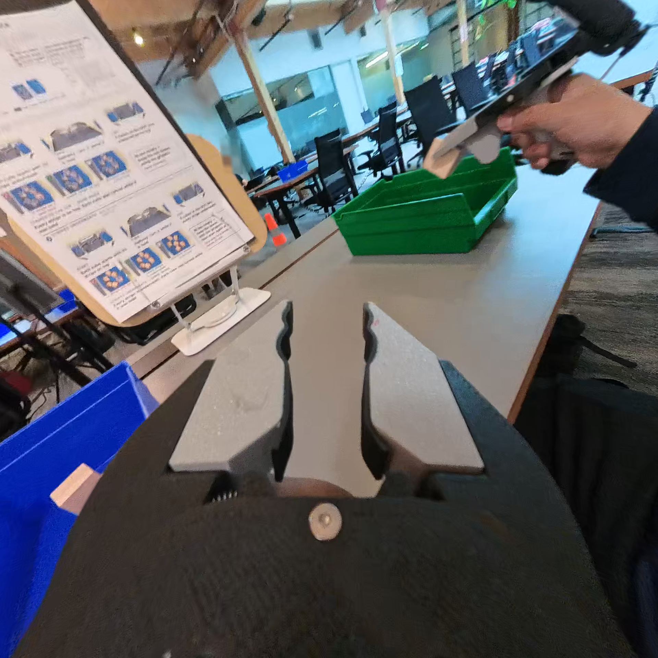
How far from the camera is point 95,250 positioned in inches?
17.17

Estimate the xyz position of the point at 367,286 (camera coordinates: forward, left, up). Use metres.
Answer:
(0.509, -0.070, 0.078)

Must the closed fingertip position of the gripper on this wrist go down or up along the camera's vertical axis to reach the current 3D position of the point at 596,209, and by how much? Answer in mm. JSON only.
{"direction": "up", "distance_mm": 170}

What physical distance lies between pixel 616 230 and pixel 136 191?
7.299 ft

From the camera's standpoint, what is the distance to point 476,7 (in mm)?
4883

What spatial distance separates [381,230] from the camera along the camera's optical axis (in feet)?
1.775

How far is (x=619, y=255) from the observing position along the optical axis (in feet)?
4.554

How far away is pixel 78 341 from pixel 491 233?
266.8 centimetres

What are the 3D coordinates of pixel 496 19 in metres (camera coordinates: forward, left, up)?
(4.726, -2.860, 5.295)

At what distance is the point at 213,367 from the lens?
8.9 centimetres

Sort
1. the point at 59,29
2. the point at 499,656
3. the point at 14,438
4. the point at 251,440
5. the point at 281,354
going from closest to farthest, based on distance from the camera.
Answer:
the point at 499,656
the point at 251,440
the point at 281,354
the point at 14,438
the point at 59,29

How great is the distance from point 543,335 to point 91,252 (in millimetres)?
627

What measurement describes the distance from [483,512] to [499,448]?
0.017m

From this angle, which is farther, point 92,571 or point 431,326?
point 431,326

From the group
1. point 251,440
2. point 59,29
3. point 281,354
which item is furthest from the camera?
point 59,29

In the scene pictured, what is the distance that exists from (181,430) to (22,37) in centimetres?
69.9

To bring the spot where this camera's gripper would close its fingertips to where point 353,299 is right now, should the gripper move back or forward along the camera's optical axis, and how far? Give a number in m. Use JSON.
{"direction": "forward", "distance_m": 0.338}

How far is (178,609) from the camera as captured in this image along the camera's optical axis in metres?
0.040

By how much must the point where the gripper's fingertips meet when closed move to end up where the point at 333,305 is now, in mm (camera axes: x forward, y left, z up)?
(344, -9, 28)

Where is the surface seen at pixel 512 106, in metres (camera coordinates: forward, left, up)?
(0.314, -0.208, 0.253)

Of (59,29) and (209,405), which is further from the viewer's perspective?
(59,29)

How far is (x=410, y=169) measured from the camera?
15.010 ft

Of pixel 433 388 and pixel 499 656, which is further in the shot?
pixel 433 388

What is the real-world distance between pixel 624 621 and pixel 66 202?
785 mm

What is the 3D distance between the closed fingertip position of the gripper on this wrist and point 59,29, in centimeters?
67.0

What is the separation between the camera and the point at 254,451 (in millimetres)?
66

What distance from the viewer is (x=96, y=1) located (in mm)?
3558
